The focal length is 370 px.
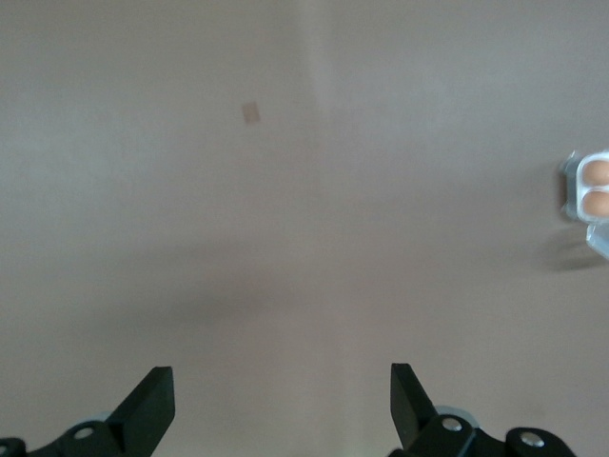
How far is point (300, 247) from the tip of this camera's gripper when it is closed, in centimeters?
42.7

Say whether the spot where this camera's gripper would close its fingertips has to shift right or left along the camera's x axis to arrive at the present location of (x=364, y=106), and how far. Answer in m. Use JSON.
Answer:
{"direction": "right", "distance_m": 0.096}

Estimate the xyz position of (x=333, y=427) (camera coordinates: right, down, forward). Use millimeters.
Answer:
(46, 345, 650)

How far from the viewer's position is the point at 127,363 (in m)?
0.630

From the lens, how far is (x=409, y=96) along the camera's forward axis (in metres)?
0.545

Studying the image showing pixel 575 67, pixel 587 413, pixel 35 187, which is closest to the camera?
pixel 575 67

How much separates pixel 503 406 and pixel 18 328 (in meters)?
0.846

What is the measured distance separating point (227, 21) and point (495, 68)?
1.295 ft

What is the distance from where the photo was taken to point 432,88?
54.2 cm

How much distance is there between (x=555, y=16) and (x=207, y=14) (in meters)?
0.496

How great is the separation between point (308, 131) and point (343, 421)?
1.633ft

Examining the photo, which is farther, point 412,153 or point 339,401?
point 339,401

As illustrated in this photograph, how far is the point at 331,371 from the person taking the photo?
630 millimetres

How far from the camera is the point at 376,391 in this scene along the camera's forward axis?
2.089ft

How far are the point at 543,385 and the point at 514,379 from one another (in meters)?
0.053

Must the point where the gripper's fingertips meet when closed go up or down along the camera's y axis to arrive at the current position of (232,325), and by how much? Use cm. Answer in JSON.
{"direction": "down", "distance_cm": 9.2}

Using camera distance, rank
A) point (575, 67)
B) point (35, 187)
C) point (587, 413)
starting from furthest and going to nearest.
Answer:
point (587, 413) > point (35, 187) > point (575, 67)

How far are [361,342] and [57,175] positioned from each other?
1.820ft

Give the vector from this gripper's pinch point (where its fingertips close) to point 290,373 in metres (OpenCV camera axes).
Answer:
(-0.018, 0.180, 0.467)

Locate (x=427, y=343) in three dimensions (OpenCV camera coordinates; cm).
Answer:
(20.3, 18.6, 61.9)

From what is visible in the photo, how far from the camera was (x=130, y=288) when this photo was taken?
0.605 metres

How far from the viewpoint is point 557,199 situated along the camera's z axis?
572 millimetres

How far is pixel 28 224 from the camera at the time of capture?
23.05 inches

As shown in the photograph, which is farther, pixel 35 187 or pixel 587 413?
pixel 587 413

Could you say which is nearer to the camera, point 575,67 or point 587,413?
point 575,67

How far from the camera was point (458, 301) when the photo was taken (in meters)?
0.605

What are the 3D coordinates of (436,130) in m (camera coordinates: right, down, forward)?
(0.194, -0.153, 0.554)
